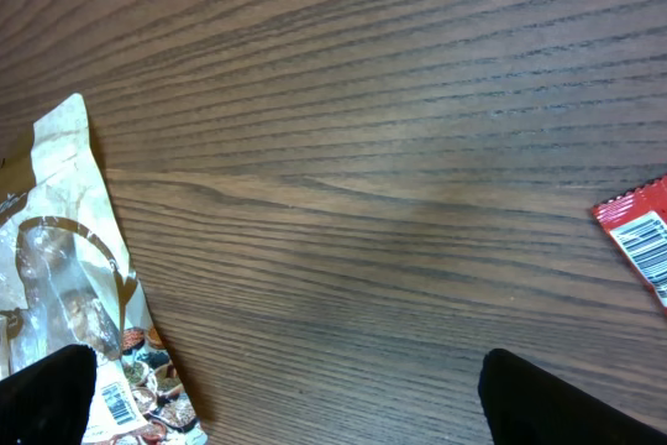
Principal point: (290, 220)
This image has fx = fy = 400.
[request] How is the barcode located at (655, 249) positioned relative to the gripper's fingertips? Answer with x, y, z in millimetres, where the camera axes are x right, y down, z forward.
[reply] 137, -24, 54
